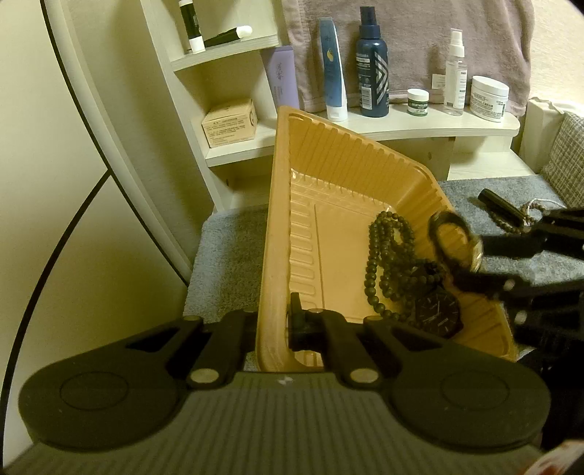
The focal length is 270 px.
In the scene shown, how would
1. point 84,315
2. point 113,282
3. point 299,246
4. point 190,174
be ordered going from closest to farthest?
1. point 299,246
2. point 84,315
3. point 113,282
4. point 190,174

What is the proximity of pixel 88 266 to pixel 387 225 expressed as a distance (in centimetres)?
39.6

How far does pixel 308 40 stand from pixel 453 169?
30.8 centimetres

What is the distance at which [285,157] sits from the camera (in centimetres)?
19.7

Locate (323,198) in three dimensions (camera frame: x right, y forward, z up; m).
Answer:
(0.043, 0.295, 0.038)

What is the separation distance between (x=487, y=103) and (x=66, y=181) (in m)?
0.605

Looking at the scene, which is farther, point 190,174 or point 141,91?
point 190,174

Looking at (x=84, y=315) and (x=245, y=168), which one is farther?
(x=245, y=168)

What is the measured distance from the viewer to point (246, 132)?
1.089ft

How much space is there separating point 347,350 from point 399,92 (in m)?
0.392

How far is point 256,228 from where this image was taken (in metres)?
0.359

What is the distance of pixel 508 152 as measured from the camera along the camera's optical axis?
0.402 metres

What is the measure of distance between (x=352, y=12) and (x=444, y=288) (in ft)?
1.126

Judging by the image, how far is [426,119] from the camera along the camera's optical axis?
31.5 centimetres

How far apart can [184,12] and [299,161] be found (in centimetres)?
23.0

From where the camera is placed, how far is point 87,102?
0.290m

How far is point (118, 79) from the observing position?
310 millimetres

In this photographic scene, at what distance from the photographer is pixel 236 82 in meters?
0.343

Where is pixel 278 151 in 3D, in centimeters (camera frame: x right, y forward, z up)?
(-0.5, 20.0, 6.1)

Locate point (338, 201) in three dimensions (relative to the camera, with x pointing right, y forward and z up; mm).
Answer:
(62, 302, 36)

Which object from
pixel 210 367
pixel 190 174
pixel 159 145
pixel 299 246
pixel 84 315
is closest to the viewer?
pixel 210 367

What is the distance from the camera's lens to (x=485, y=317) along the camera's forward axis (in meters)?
0.170

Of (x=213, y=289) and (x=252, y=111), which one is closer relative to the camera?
(x=213, y=289)
